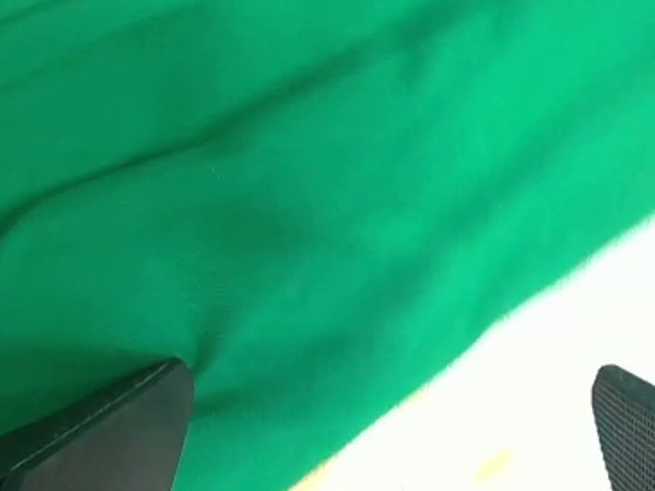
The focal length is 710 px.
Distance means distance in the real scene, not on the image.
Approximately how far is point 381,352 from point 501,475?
0.133 m

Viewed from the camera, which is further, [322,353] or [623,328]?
[623,328]

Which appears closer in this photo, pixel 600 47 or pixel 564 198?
pixel 600 47

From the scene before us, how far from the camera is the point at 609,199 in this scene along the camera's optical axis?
0.707ft

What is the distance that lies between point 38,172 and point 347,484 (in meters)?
0.145

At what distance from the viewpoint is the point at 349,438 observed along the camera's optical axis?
0.201m

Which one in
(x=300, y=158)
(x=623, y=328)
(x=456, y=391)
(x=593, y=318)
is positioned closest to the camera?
(x=300, y=158)

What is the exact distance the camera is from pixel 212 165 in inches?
5.24

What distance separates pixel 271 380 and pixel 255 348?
0.013 metres

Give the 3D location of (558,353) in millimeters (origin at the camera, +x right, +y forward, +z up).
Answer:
(87, 256, -41)

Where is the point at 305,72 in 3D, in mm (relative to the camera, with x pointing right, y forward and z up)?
(-4, 134, 32)

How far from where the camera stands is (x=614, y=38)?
17.7cm

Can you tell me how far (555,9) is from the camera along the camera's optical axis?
0.525ft

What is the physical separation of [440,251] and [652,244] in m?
0.114

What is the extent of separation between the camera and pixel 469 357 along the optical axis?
22.1 centimetres

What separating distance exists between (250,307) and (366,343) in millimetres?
41

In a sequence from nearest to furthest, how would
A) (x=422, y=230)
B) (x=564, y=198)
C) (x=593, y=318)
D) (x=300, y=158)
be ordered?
(x=300, y=158)
(x=422, y=230)
(x=564, y=198)
(x=593, y=318)

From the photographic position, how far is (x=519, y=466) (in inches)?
11.55

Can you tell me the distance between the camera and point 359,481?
0.222 meters

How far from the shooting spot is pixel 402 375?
0.199 meters

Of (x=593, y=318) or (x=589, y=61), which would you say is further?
(x=593, y=318)

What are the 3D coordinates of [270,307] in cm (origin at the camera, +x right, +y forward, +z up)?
(-1.3, 15.8, -1.4)

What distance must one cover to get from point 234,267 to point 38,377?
42 millimetres
